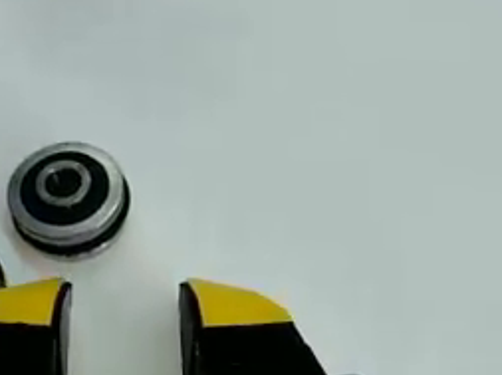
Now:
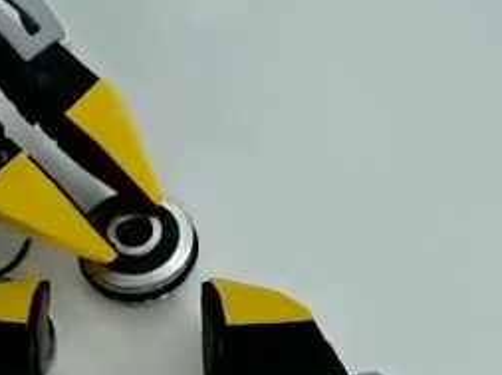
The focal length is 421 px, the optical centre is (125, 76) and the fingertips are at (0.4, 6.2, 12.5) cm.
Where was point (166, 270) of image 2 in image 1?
[93, 221]
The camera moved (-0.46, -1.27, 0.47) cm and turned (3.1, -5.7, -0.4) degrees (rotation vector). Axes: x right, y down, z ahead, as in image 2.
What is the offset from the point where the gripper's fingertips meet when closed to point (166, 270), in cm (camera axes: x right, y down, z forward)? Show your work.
Match in image 1: (93, 221)
Lens distortion: too large to triangulate
Depth ~ 12.9 cm
Right of the camera ~ 1.3 cm
Down from the camera ~ 6.4 cm
Offset = (right, down, depth) - fingertips = (1.3, 6.4, 12.9) - (0.4, 6.2, 12.5) = (0.9, 0.2, 0.4) cm
Between the fingers? yes
